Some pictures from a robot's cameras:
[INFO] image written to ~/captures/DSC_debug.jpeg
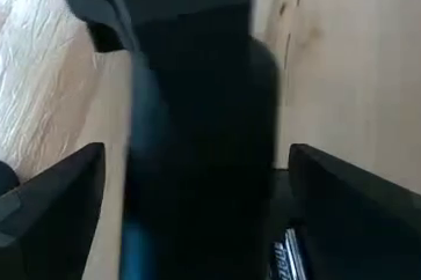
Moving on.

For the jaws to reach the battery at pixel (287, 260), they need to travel 3.1 cm to the right, 3.8 cm down and 0.0 cm forward.
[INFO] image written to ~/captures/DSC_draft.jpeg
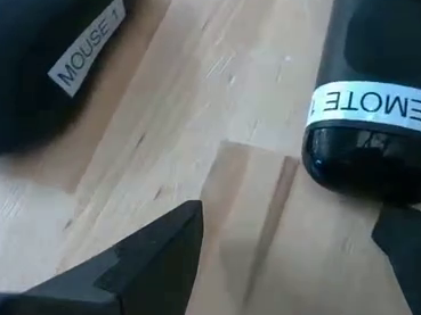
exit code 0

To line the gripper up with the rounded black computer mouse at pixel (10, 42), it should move 8.9 cm to the left and 4.9 cm up.
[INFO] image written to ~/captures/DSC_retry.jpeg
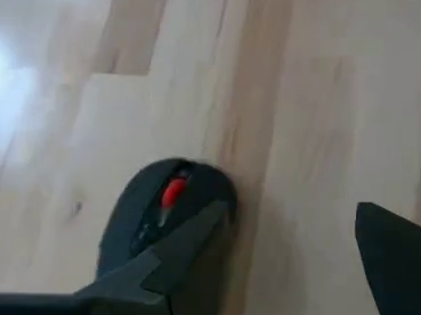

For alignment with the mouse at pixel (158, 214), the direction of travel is left.
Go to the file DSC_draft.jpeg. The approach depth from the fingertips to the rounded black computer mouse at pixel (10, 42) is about 2.5 cm.
